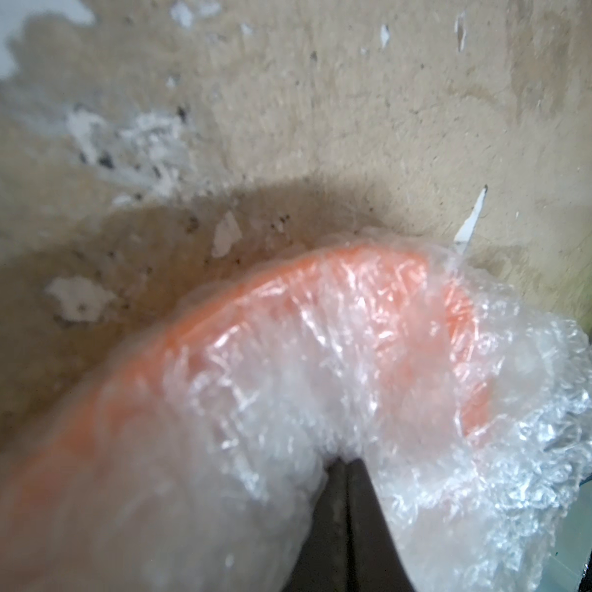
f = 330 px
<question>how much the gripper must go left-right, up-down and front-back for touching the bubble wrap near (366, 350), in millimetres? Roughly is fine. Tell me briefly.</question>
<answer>Roughly 6 mm right, 35 mm up and 9 mm forward.</answer>
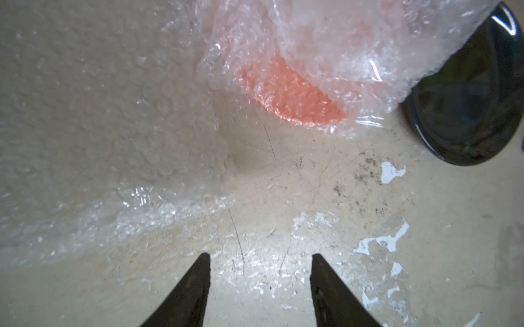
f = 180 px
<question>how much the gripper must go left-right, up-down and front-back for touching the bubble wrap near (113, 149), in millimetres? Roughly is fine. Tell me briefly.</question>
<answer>Roughly 108 mm left, 34 mm up and 61 mm forward.</answer>
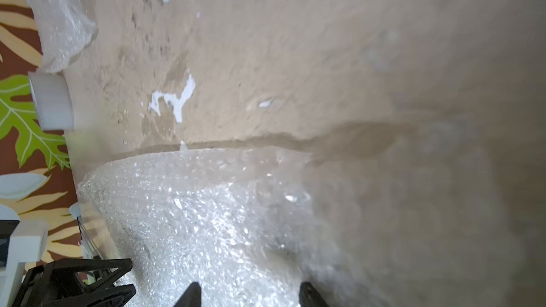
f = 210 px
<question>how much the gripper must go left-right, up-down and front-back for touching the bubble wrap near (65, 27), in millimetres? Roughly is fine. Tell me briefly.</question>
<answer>Roughly 216 mm left, 127 mm up and 220 mm forward.</answer>
